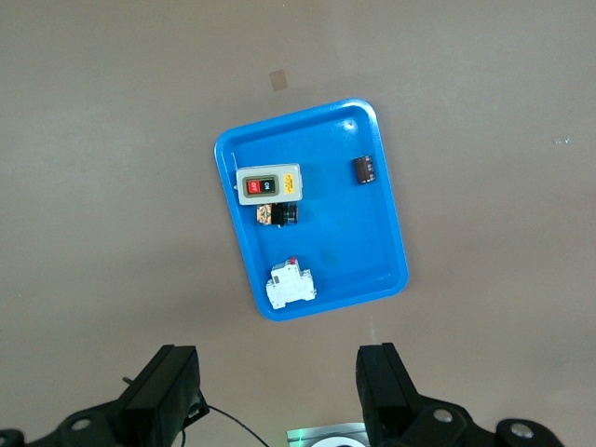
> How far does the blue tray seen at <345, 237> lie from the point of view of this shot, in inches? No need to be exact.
roughly 25 inches
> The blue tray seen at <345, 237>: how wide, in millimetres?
roughly 262 millimetres
